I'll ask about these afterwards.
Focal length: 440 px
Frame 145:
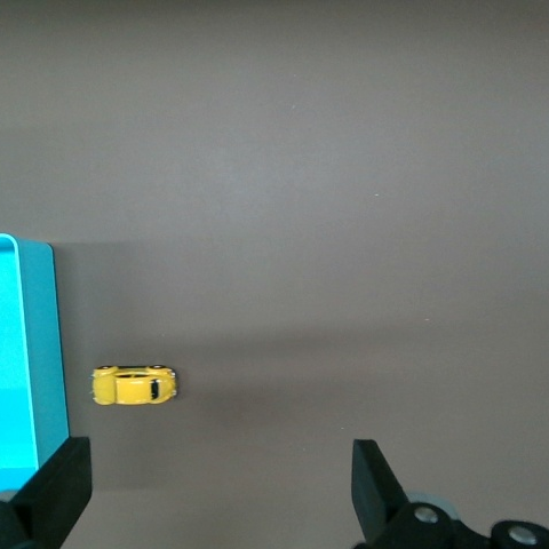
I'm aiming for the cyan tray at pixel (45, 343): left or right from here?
left
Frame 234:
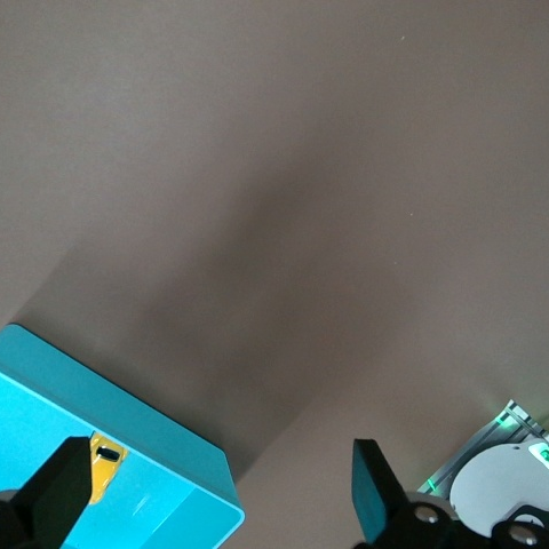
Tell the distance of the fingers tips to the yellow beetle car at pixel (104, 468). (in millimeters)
About 385 mm.
